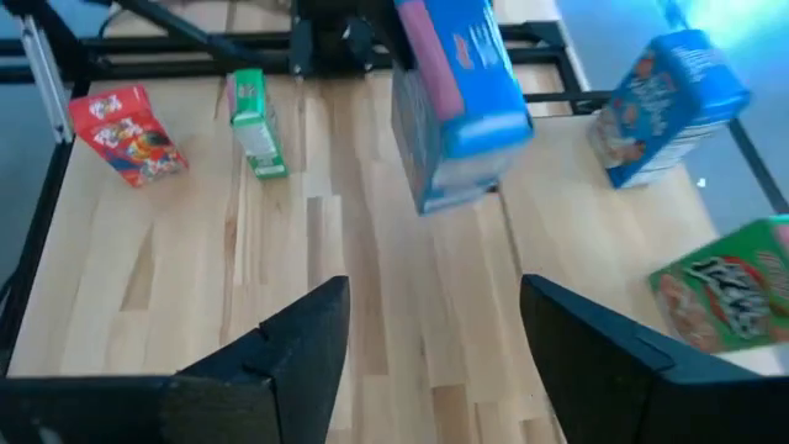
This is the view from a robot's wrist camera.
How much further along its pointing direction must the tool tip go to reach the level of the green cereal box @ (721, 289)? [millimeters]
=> Looks like 150mm.
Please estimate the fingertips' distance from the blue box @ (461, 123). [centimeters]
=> About 6.7cm.
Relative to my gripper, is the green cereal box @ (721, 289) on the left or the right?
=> Right, I think.
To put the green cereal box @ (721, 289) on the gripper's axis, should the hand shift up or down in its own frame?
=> Shift down.
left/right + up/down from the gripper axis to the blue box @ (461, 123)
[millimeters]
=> The gripper should go 11mm to the right and 38mm up.
